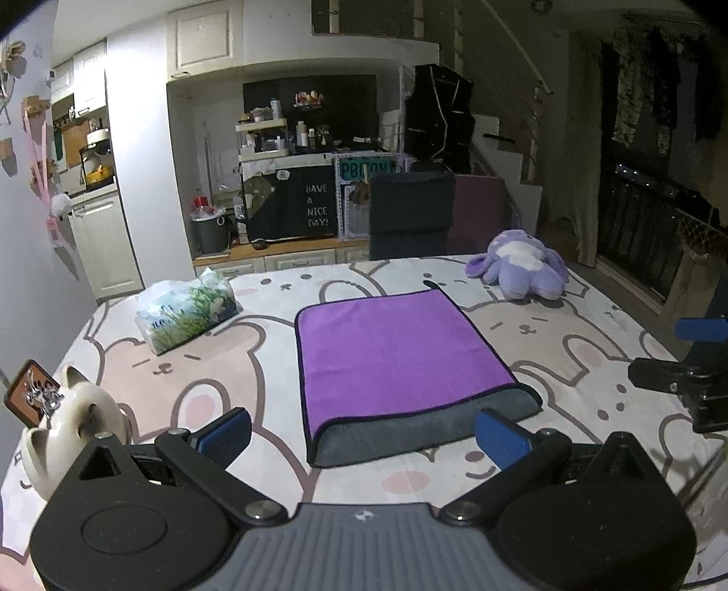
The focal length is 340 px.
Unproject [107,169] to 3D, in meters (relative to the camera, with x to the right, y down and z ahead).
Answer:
(-1.740, -1.106, 1.624)

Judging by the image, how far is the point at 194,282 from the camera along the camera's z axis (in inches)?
21.80

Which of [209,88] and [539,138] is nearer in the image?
[209,88]

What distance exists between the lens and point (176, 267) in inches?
82.37

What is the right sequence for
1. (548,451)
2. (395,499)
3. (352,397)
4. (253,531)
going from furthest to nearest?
1. (352,397)
2. (395,499)
3. (548,451)
4. (253,531)

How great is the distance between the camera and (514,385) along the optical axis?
16.09 inches

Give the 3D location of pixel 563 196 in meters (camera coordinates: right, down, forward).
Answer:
(1.935, -1.309, 2.680)

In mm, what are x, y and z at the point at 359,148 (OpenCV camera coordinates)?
(-21, -1310, 2182)

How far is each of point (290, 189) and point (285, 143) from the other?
12.68 inches

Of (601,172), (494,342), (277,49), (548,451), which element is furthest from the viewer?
(601,172)

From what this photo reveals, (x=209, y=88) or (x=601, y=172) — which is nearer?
(x=209, y=88)

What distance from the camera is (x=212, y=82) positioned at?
1.70m

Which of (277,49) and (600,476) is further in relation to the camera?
(277,49)

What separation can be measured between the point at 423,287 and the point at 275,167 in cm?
175.2

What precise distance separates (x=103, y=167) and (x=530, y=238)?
8.210ft

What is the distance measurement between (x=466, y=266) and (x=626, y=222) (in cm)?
264.6

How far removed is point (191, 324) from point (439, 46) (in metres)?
2.20

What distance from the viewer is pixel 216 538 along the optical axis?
48 mm

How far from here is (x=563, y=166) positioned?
2.50 meters

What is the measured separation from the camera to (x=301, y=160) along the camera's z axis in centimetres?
196.4

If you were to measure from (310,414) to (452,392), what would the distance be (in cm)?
18.8

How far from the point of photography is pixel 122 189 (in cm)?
167.6

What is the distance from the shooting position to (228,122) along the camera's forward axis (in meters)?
1.99
